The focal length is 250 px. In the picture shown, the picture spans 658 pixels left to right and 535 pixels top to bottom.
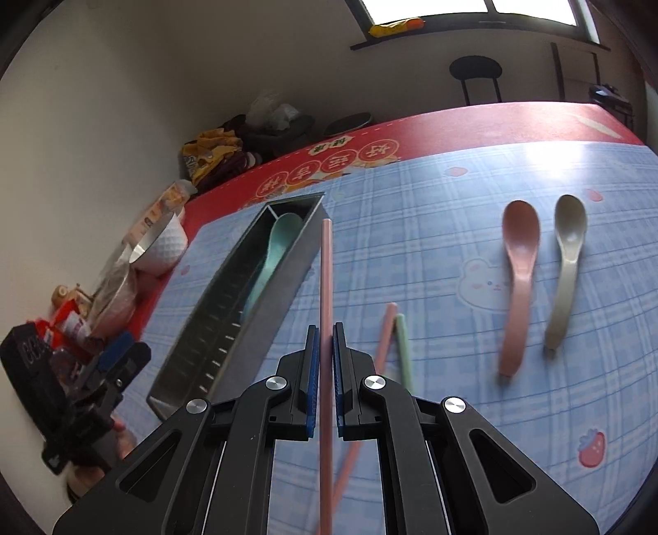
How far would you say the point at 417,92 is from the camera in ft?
2.916

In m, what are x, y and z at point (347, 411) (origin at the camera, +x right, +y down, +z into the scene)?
(0.007, 0.042, 0.069)

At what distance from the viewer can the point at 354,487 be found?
4.65 inches

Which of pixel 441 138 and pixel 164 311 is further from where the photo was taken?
pixel 164 311

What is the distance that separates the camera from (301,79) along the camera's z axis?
3.092 ft

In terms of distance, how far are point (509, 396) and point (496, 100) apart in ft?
4.148

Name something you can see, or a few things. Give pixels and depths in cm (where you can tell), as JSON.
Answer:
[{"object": "pink spoon", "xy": [518, 264], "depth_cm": 14.8}, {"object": "pink chopstick", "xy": [326, 272], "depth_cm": 14.0}, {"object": "beige spoon", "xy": [568, 255]}, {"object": "green chopstick", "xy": [403, 350], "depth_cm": 16.4}, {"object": "steel utensil tray", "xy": [214, 342], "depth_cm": 25.8}, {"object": "green spoon", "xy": [280, 243]}]

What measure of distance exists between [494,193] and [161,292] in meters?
0.542

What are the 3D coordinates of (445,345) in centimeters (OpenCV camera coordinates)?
(8.3, 4.9, 15.7)

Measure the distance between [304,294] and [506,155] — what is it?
0.311 m

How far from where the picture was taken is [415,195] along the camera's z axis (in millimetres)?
269

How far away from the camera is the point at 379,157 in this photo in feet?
1.202

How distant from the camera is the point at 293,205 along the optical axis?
30.4cm

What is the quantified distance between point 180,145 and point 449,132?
3.470 ft

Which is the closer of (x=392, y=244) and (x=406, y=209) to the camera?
(x=392, y=244)

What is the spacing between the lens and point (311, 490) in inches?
4.94

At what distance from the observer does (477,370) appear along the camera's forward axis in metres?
0.135

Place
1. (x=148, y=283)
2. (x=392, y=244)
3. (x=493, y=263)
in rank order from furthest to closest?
1. (x=148, y=283)
2. (x=392, y=244)
3. (x=493, y=263)
